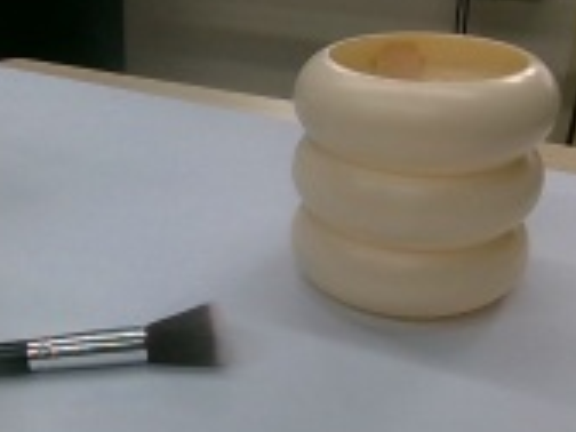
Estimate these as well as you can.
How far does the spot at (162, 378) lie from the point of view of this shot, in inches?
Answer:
10.9 in
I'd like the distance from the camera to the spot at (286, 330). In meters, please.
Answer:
0.309 m
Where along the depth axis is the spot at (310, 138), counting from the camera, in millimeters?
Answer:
319 mm
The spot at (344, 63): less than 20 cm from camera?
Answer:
No
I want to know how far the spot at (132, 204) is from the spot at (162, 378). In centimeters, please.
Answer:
16.0 cm
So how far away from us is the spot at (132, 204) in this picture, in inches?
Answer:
16.4 in
